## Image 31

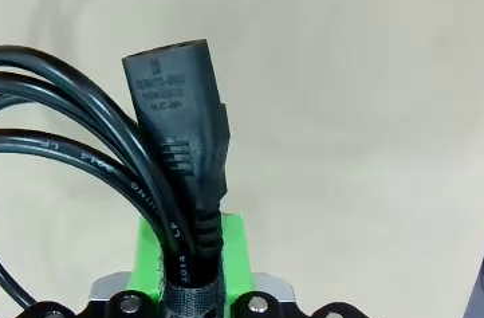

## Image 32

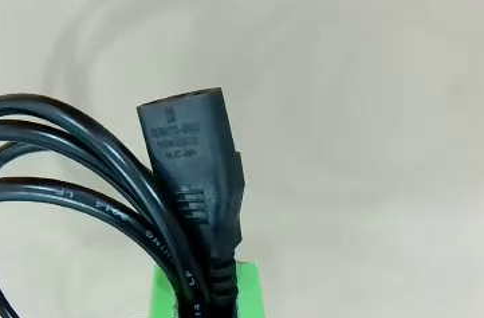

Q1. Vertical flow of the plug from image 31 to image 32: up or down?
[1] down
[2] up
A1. 1

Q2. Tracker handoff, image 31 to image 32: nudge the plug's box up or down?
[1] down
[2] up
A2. 1

